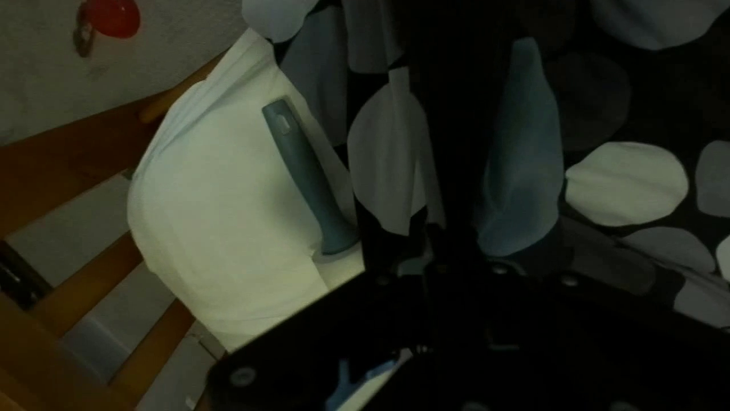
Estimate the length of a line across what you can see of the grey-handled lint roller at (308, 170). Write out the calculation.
Actual size ≈ 13.8 cm
Opposite edges: (278, 99), (343, 251)
Size in the image = √((343 − 278)² + (251 − 99)²) = 165 px
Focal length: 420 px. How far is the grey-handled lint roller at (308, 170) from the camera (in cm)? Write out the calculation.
Distance from the camera = focal length × actual size / size in the image = 420 × 13.8 / 165 = 35.1 cm
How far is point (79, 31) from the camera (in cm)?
113.0
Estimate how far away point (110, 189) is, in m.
1.359
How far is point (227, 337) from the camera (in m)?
0.486
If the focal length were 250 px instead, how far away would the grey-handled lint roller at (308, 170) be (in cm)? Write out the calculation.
Distance from the camera = focal length × actual size / size in the image = 250 × 13.8 / 165 = 20.9 cm
